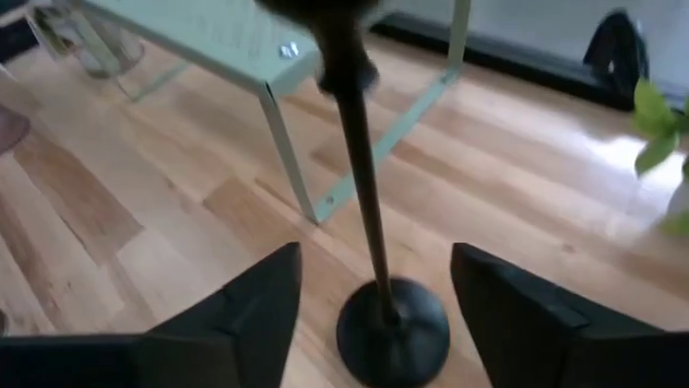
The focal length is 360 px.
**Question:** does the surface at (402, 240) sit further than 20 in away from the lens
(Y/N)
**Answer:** N.

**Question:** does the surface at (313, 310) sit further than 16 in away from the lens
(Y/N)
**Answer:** N.

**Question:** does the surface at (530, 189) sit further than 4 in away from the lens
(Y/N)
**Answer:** Y.

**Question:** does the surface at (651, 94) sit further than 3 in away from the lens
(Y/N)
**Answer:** Y.

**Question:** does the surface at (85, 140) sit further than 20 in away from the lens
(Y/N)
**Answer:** N.

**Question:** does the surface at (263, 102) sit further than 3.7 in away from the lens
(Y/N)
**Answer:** Y.

